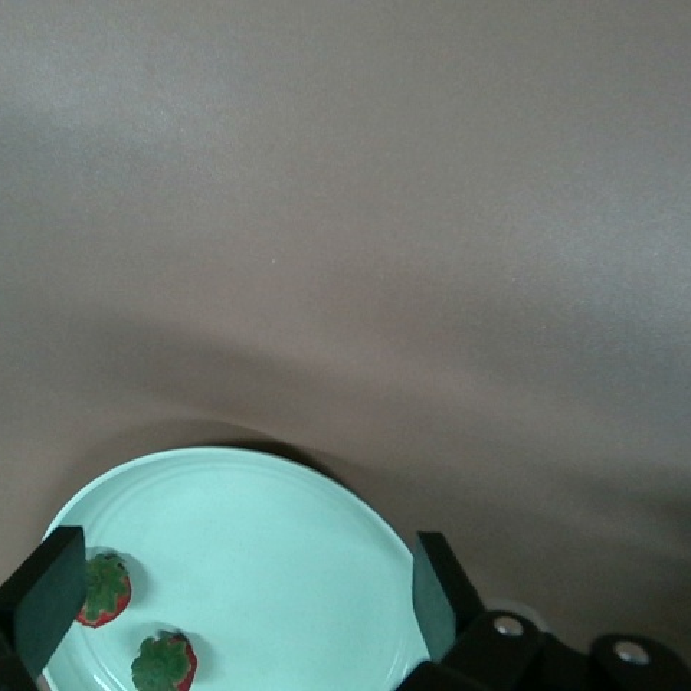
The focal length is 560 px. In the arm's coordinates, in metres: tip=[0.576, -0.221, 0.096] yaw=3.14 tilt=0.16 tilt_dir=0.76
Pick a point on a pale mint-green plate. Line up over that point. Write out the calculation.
Pale mint-green plate: at (256, 557)
Going straight down, the gripper lands at: (281, 462)
Gap right in the picture ≈ -0.017 m
Gap up in the picture ≈ -0.061 m
Picture right, in the arm's axes = (cos(yaw), sin(yaw)) = (cos(3.14), sin(3.14)) = (-1.000, 0.002)
Picture up, in the arm's axes = (-sin(yaw), cos(yaw)) = (-0.002, -1.000)
Move = gap right × picture right + gap up × picture up = -0.017 × (-1.000, 0.002) + (-0.061) × (-0.002, -1.000) = (0.017, 0.061) m
Target = tip + move = (0.576, -0.221) + (0.017, 0.061) = (0.593, -0.160) m
Length of the move = √(0.017² + 0.061²) = 0.063 m
Lined up before the move (within 0.02 m)? 0.063 ≥ 0.02, so no
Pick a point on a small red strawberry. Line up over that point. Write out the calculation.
Small red strawberry: at (163, 665)
Going straight down, the gripper lands at: (281, 462)
Gap right in the picture ≈ -0.062 m
Gap up in the picture ≈ -0.111 m
Picture right, in the arm's axes = (cos(yaw), sin(yaw)) = (cos(3.14), sin(3.14)) = (-1.000, 0.002)
Picture up, in the arm's axes = (-sin(yaw), cos(yaw)) = (-0.002, -1.000)
Move = gap right × picture right + gap up × picture up = -0.062 × (-1.000, 0.002) + (-0.111) × (-0.002, -1.000) = (0.062, 0.111) m
Target = tip + move = (0.576, -0.221) + (0.062, 0.111) = (0.638, -0.110) m
Length of the move = √(0.062² + 0.111²) = 0.127 m
Lined up before the move (within 0.02 m)? 0.127 ≥ 0.02, so no
